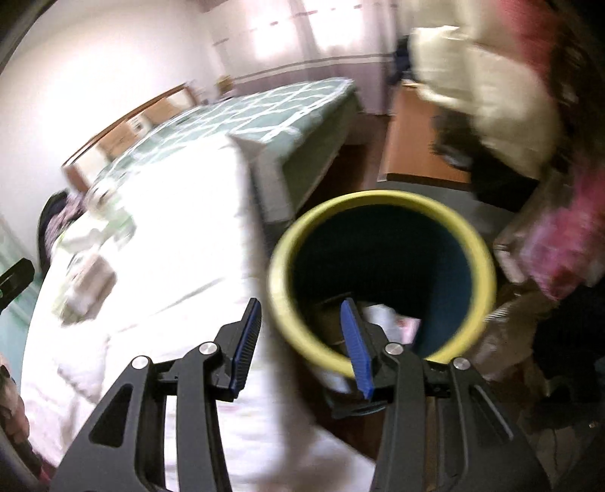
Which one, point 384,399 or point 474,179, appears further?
point 474,179

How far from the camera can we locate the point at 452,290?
247 millimetres

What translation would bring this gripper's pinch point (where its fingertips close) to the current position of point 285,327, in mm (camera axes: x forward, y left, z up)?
(71, 15, -35)

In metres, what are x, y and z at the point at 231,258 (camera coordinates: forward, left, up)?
(0.212, 0.065, -0.010)

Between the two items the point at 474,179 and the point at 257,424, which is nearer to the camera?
the point at 257,424

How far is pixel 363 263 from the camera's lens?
1.155 ft

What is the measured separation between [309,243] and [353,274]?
0.369 feet

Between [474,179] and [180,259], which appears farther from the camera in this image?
[474,179]

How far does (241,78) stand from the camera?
2.650m

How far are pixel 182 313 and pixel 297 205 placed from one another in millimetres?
948

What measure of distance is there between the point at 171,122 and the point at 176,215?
2.486m

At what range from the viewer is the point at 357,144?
2048mm

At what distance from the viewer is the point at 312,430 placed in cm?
11.8

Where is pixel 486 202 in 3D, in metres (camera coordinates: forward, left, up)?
(0.300, -0.319, 0.078)

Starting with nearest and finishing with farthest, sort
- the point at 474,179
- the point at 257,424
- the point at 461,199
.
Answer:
the point at 257,424 → the point at 474,179 → the point at 461,199

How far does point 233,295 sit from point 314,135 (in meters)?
1.143

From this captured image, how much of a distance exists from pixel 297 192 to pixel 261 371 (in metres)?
0.991

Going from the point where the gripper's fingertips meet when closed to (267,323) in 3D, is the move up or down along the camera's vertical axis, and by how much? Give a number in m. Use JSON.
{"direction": "down", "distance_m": 0.025}

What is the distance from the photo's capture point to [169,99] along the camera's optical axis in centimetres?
215.7

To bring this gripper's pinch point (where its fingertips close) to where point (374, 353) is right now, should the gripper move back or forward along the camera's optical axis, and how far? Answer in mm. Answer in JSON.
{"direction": "back", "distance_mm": 54}

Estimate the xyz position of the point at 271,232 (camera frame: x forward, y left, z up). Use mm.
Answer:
(682, 86, 45)

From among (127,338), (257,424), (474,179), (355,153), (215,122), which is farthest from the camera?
(355,153)

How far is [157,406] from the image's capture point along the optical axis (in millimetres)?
53

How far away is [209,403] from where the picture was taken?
0.052 metres

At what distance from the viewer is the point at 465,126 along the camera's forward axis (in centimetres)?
40.9

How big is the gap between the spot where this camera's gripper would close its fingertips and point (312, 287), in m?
0.182

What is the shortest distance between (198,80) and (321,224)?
3.578 metres
